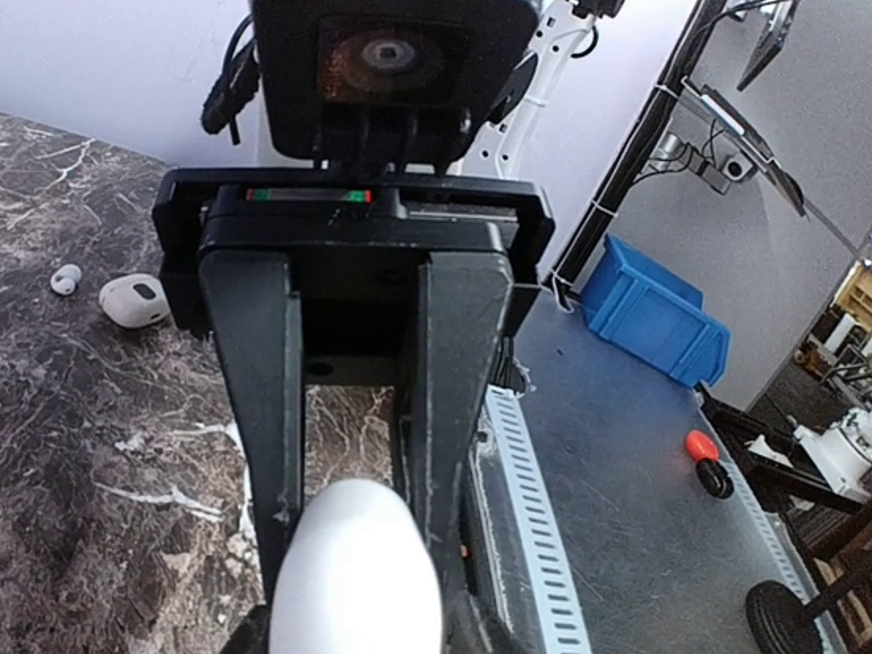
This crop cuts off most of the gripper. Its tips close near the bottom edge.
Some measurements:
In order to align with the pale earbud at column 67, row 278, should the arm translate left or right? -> Left.
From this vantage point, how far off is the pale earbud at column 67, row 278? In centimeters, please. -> 36.9 centimetres.
